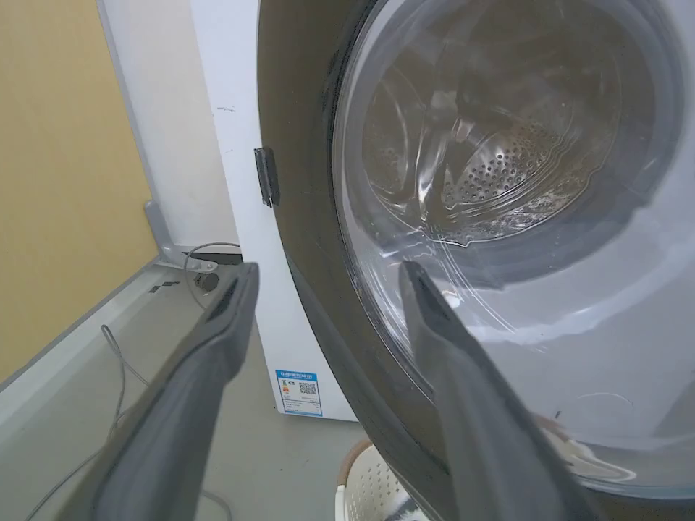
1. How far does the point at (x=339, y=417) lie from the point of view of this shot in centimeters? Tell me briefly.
61.0 centimetres, roughly.
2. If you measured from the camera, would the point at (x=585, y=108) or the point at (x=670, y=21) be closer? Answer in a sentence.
It's the point at (x=670, y=21).
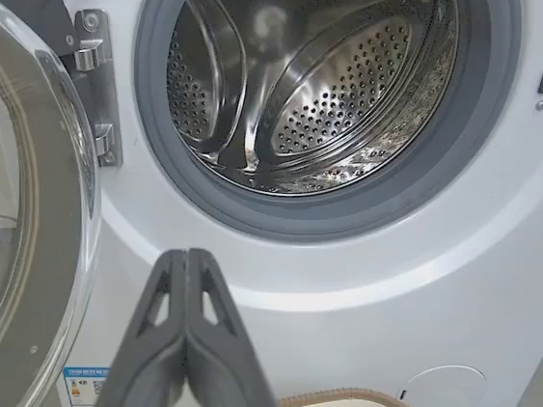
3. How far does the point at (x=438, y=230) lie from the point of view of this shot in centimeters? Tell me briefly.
52.4 centimetres, roughly.
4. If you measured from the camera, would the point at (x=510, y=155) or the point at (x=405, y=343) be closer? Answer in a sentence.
It's the point at (x=510, y=155).
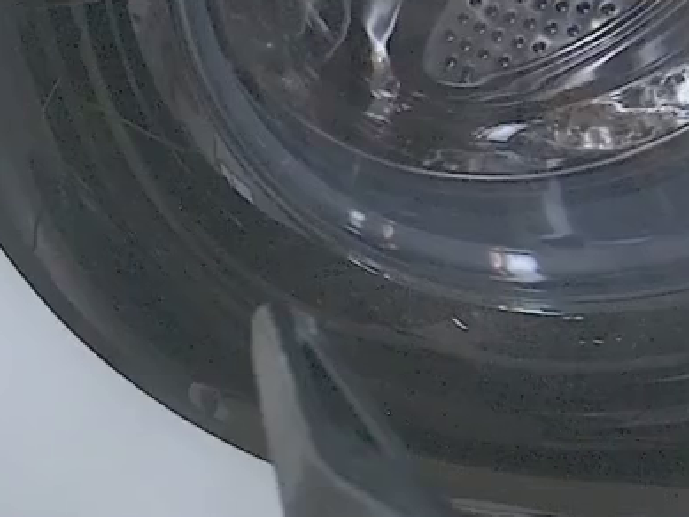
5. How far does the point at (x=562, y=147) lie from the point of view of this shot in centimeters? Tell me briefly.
40.8 centimetres, roughly.
